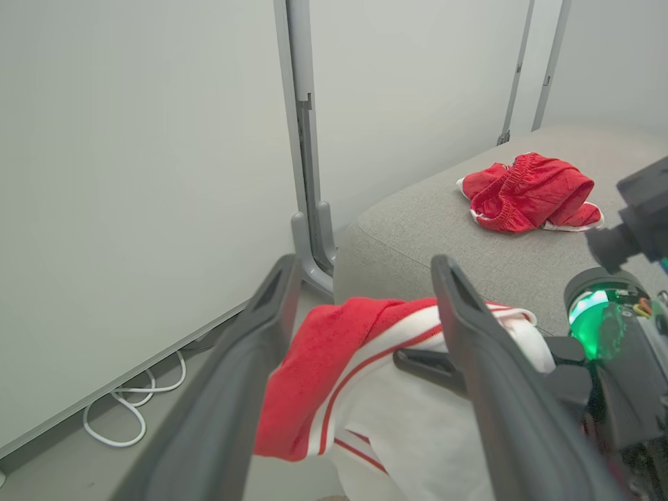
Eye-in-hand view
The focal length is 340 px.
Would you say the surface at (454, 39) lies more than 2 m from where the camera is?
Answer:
no
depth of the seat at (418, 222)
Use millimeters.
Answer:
534
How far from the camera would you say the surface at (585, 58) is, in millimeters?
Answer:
1085
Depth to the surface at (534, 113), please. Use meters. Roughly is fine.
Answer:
1.33
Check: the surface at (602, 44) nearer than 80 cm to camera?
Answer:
no
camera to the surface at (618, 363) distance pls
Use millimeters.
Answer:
120
